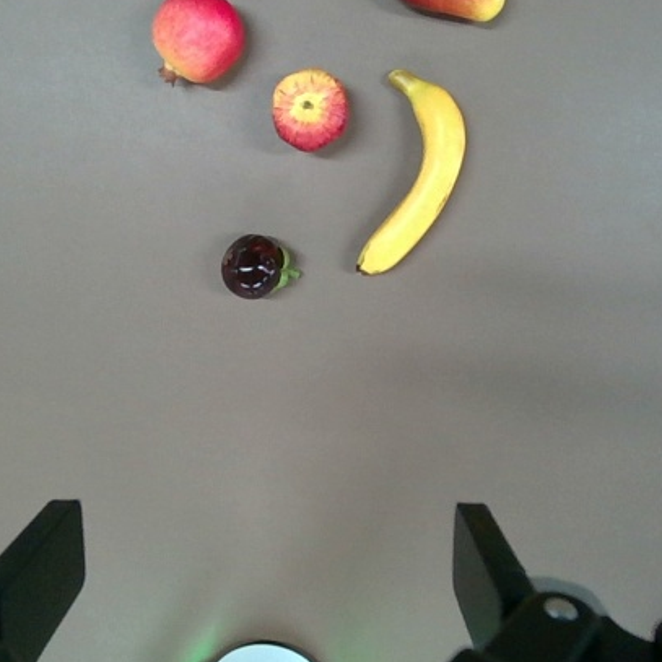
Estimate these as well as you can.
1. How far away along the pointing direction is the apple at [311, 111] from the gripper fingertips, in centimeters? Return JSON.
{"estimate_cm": 40.1}
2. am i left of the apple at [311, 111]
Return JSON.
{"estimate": true}
